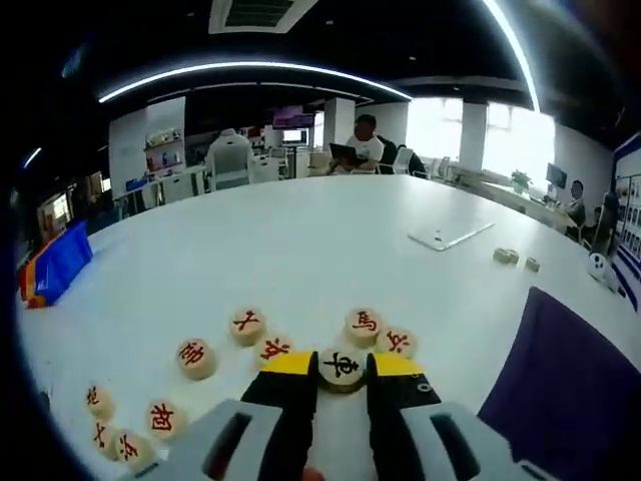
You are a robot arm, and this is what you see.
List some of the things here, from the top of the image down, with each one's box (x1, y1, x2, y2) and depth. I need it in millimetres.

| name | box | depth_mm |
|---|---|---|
| computer monitor | [282, 129, 307, 146] | 2625 |
| black laptop | [330, 143, 367, 166] | 1943 |
| white office chair | [393, 147, 414, 174] | 3158 |
| white office chair | [209, 148, 249, 191] | 1954 |
| white office chair | [438, 156, 452, 182] | 3893 |
| white office chair | [429, 158, 442, 178] | 3972 |

